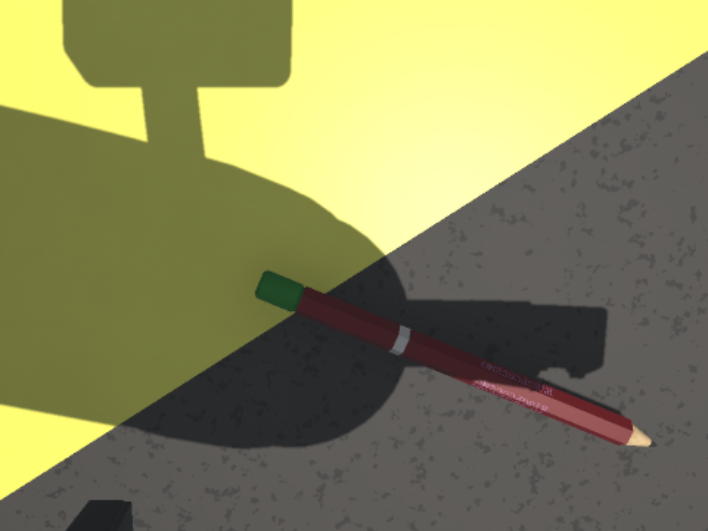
<question>Please report the distance between the lens and the pencil near 449,360. Use m. A rough figure will do. Use a full sentence.</question>
<answer>In camera coordinates, the pencil near 449,360 has a depth of 0.20 meters.</answer>
<question>How far back from the lens is the spot at pixel 388,348 in m? A rough figure will do. Use a full sentence.</question>
<answer>The camera sees the spot at pixel 388,348 at a depth of 0.20 meters.</answer>
<question>Estimate the true distance between the pencil near 449,360 and the spot at pixel 388,348. Use m. A rough figure will do. Use a full sentence.</question>
<answer>The 3D distance between the pencil near 449,360 and the spot at pixel 388,348 comes to 0.02 meters.</answer>
<question>What distance is the spot at pixel 356,207 from the camera at in m? A rough figure will do. Use a full sentence.</question>
<answer>The spot at pixel 356,207 sits 0.20 meters from the camera.</answer>
